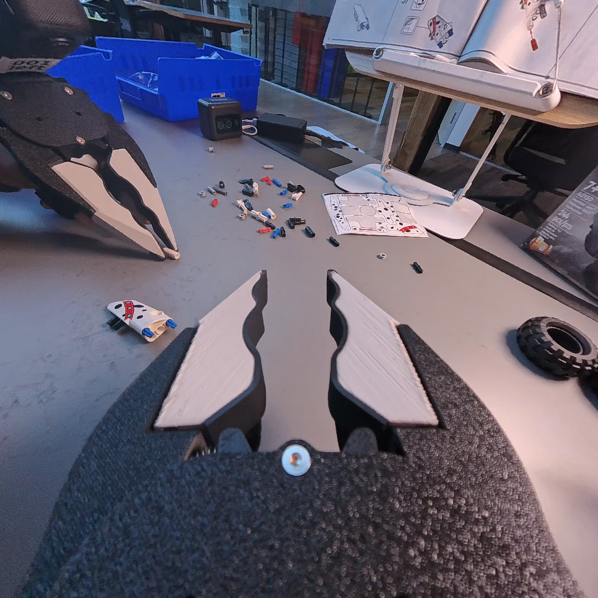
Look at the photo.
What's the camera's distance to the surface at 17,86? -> Looks like 18.8 cm.
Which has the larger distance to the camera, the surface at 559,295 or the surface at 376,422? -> The surface at 559,295, I'd say.
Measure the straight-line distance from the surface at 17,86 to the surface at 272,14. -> They're about 596.4 cm apart.
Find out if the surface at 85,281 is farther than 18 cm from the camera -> Yes.
